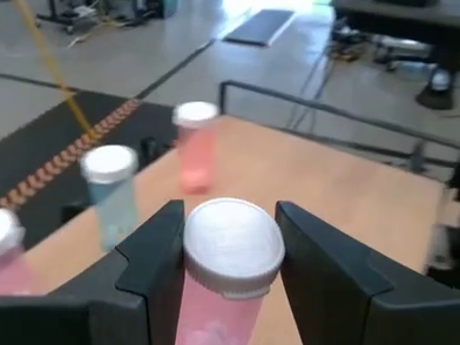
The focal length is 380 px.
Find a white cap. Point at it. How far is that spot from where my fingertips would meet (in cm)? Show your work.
Where the fingertips would meet: pixel (228, 224), depth ~ 11.0 cm
White cap: pixel (232, 242), depth ~ 9.2 cm
Forward = object depth - fingertip depth = 9.2 - 11.0 = -1.8 cm
Right of the fingertips ~ 0.0 cm
Down from the fingertips ~ 0.1 cm
Straight-line distance = sqrt(forward**2 + right**2 + down**2) = sqrt((-1.8)**2 + 0.0**2 + 0.1**2) = 1.8 cm
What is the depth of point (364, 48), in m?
3.47
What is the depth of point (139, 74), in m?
2.99
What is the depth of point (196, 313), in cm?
9.6
